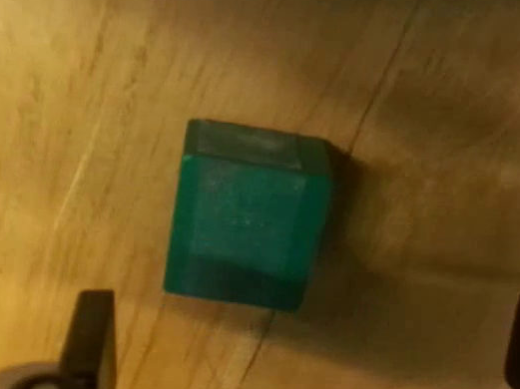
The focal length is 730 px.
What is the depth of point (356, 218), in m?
0.208
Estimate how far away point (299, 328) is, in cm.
22.7
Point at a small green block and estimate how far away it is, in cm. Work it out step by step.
Position in the image: (255, 179)
Edges: (176, 204), (322, 227)
Span in the image = √((322 − 176)² + (227 − 204)²) = 148 px
Real span ≈ 3.4 cm
Distance from the camera = focal length × real span / span in the image = 730 × 3.4 / 148 = 16.8 cm
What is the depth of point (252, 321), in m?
0.228
